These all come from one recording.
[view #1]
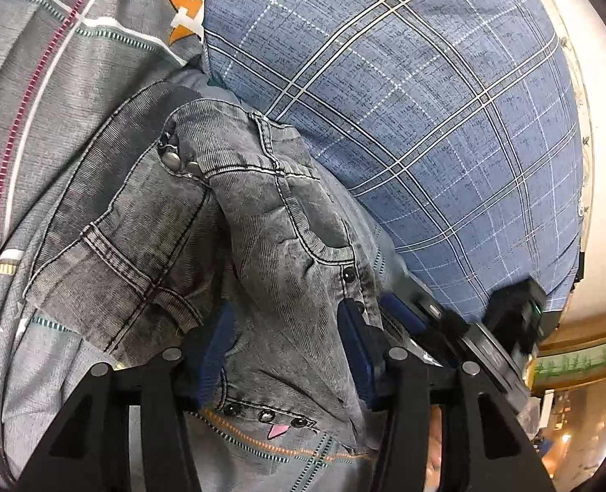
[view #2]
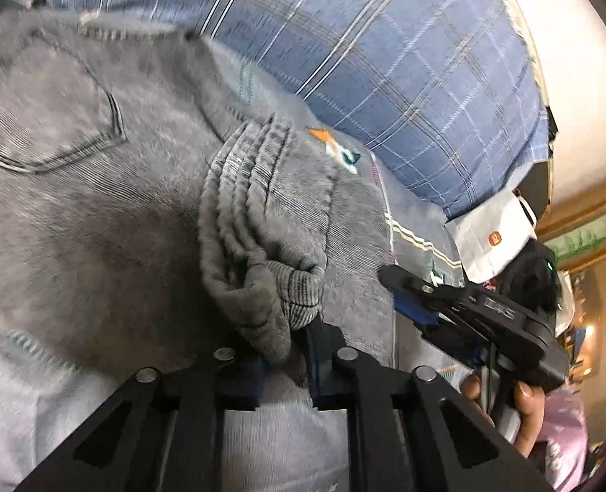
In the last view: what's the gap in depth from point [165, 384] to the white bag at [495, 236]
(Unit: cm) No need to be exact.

about 41 cm

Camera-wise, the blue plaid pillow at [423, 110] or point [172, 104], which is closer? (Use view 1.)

point [172, 104]

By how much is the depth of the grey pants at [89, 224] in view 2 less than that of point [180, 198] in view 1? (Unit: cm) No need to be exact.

8 cm

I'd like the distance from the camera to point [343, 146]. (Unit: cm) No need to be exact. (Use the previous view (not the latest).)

about 29 cm

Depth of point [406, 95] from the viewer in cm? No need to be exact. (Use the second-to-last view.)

about 23 cm

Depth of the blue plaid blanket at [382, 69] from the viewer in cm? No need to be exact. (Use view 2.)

about 28 cm

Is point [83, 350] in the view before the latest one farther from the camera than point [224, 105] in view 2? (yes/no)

no

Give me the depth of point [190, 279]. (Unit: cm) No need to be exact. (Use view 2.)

about 13 cm

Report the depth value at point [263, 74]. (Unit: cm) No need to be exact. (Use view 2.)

about 26 cm

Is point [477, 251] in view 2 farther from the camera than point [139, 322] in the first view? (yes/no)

yes

